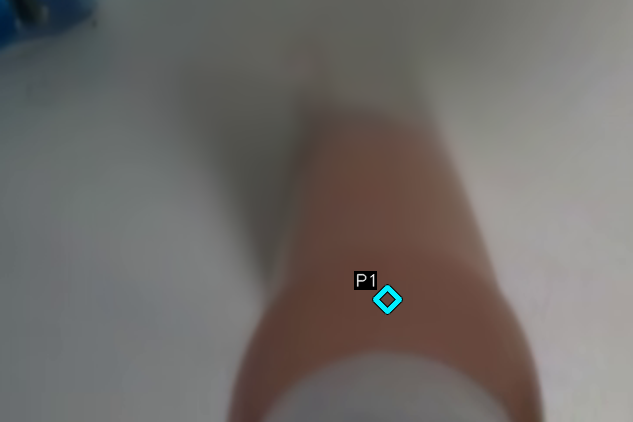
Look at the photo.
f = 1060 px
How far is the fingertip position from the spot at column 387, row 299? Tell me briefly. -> The spot at column 387, row 299 lies roughly 2.3 centimeters from the fingertips.
